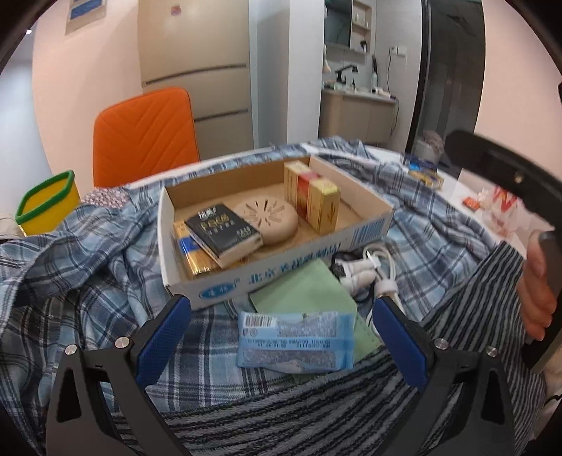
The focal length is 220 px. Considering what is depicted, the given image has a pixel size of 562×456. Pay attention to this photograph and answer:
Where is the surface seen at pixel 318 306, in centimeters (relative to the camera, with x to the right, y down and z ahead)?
(3.0, 5.7, 16.1)

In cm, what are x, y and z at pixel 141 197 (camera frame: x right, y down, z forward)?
(-23.6, -6.3, 31.0)

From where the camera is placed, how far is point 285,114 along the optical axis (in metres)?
1.159

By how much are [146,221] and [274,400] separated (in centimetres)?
27.0

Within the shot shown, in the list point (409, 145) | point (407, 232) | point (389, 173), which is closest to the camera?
point (407, 232)

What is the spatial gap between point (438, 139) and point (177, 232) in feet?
8.529

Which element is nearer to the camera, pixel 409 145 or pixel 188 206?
pixel 188 206

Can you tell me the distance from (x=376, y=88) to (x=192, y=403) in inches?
85.46

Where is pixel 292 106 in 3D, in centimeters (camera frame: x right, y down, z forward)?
(7.3, -74.8, 111.0)

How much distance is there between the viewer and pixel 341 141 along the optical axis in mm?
470

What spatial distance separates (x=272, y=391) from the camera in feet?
0.332

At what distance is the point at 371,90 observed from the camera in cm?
150.6

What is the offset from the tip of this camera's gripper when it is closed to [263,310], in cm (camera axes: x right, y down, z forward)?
(-1.3, 2.7, 3.8)

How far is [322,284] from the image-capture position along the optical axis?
17.0 centimetres

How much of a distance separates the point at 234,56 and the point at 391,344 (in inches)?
44.25

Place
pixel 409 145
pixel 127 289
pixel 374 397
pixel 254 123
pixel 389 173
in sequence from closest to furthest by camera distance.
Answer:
1. pixel 374 397
2. pixel 127 289
3. pixel 389 173
4. pixel 254 123
5. pixel 409 145

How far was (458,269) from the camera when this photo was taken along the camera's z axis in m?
0.194

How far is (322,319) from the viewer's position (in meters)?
0.133

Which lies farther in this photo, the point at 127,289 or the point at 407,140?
the point at 407,140

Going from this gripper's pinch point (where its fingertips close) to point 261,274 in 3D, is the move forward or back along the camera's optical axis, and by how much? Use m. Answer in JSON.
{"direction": "forward", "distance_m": 0.044}

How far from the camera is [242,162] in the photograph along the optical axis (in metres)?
0.408

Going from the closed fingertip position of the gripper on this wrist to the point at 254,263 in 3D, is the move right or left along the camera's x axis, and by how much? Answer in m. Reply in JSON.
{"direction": "left", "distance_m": 0.019}

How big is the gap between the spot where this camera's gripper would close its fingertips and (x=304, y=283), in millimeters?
48

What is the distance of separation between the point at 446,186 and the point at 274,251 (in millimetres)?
452

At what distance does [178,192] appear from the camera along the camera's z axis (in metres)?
0.278

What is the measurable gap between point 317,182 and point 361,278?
111 millimetres
